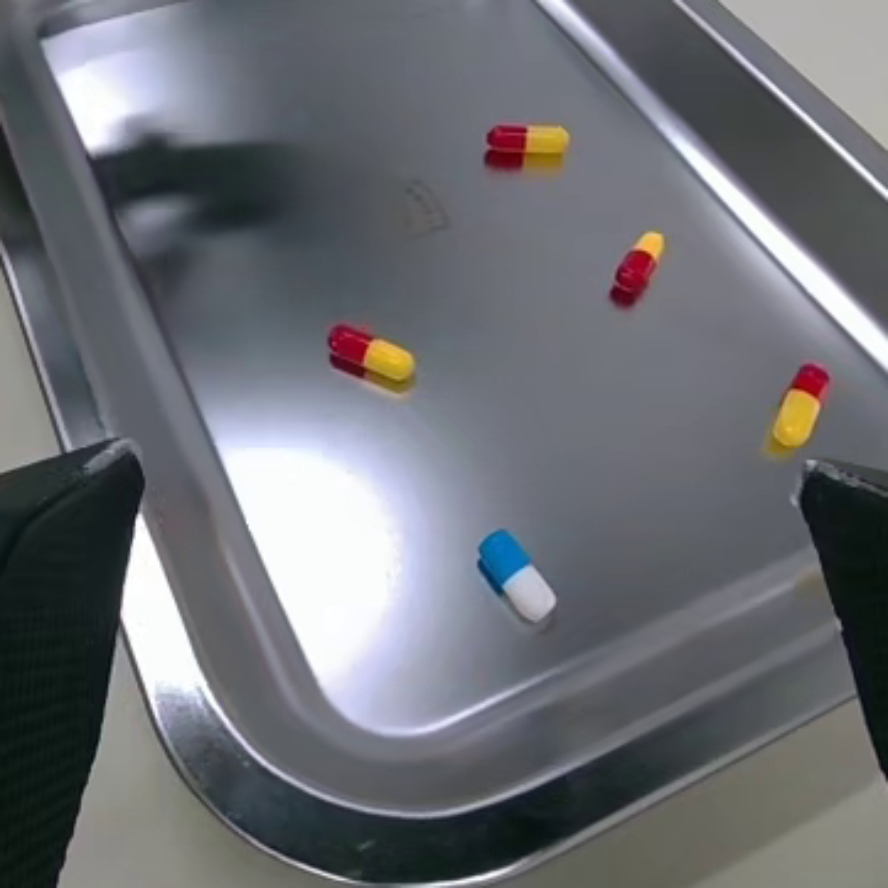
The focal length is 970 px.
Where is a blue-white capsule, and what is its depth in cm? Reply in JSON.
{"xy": [503, 557], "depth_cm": 19.5}
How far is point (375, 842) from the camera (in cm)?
14.5
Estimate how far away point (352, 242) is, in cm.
25.0
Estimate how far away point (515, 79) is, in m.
0.291
